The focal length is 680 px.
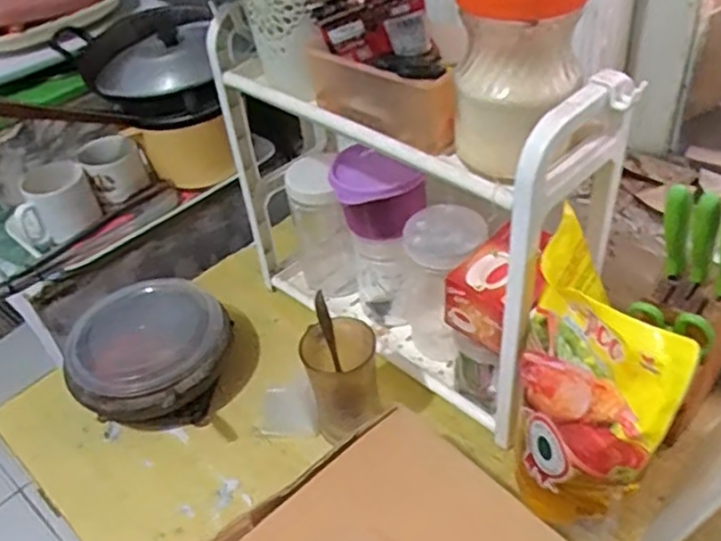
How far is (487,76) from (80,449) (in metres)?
0.605

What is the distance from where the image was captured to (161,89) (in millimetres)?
951

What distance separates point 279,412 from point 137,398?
0.156 metres

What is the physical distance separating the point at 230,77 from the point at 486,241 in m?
0.332

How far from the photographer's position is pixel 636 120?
77.3 centimetres

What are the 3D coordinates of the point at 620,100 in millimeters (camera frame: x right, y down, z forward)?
(203, -133, 523)

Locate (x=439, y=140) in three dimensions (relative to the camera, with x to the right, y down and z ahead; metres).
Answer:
(0.071, -0.117, 0.608)

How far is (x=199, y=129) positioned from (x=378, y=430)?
0.585 m

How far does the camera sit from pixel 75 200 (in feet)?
3.231

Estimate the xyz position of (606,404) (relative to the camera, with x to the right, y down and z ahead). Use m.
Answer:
(0.191, 0.104, 0.520)

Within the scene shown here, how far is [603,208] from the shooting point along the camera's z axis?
628 millimetres

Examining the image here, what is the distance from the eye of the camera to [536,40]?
0.499 meters

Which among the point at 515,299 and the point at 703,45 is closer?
the point at 515,299

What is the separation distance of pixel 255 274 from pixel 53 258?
10.49 inches

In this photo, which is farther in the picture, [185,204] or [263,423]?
[185,204]

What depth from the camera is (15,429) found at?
800 mm

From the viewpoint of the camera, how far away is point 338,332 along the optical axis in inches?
27.69

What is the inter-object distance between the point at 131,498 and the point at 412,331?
1.236 ft

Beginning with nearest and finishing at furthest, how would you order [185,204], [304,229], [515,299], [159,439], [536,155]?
[536,155], [515,299], [159,439], [304,229], [185,204]

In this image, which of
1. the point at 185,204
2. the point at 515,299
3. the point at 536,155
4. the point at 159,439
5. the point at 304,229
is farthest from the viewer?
the point at 185,204

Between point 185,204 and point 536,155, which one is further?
point 185,204

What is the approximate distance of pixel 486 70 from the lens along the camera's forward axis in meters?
0.517

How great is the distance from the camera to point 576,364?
55.8cm
